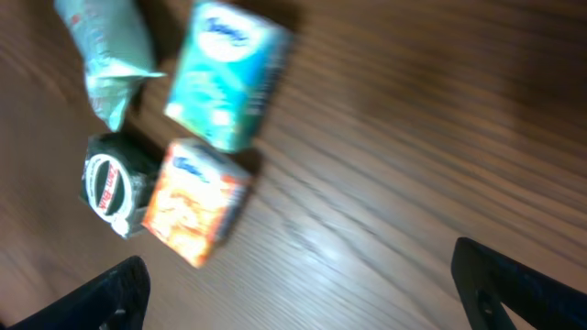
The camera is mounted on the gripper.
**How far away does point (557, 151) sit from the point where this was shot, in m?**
0.129 m

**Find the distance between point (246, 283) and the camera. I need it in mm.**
220 mm

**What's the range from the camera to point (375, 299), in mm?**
178 mm

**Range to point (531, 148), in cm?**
13.3 cm

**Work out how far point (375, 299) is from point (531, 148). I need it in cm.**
11.5 cm

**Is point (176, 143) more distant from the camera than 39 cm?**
No

